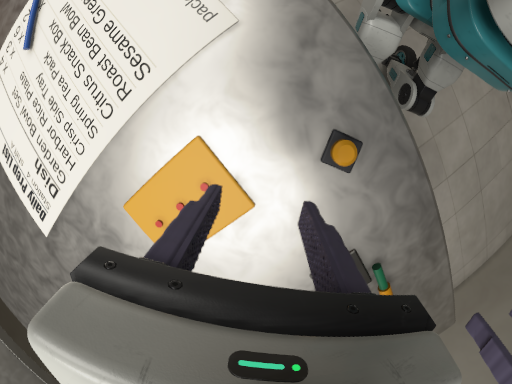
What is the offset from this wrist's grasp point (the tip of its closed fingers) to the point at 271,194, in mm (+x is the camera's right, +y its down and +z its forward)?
(18, -8, 134)

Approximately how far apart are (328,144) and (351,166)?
47 millimetres

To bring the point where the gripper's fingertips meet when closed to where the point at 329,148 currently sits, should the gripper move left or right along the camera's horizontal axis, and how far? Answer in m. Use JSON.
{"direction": "right", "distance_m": 0.095}

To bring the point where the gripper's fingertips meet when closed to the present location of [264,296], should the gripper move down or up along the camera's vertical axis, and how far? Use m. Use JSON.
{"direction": "down", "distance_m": 0.021}

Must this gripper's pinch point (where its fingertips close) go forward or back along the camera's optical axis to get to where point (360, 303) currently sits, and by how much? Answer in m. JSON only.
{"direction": "back", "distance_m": 0.136}

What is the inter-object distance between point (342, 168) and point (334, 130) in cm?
5.4

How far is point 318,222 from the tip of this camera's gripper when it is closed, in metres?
0.061

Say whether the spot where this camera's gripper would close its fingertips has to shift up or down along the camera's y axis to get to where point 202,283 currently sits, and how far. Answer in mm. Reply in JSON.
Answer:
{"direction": "down", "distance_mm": 17}

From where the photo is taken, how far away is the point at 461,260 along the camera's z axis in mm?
1359

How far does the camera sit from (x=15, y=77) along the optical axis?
0.276 metres

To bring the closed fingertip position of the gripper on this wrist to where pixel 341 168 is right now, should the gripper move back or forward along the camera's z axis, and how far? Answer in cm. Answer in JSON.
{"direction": "forward", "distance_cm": 11.0}

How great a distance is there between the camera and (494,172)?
112.4cm

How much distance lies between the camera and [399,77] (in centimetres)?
73.8

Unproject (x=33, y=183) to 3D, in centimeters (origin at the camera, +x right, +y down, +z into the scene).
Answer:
(-47.0, -1.8, 34.9)

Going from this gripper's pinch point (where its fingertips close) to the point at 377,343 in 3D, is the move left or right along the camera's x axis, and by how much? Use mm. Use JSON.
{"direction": "right", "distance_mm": 31}

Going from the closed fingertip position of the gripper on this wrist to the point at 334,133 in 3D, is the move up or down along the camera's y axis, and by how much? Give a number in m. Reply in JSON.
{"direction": "up", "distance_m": 0.091}

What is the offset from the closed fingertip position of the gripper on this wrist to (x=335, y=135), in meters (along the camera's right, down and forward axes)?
(0.103, -0.088, 0.096)

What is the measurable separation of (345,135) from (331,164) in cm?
4.5

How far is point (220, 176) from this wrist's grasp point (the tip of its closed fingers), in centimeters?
13.4

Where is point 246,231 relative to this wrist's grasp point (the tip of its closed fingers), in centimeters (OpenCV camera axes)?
(-1.9, 4.9, 15.4)
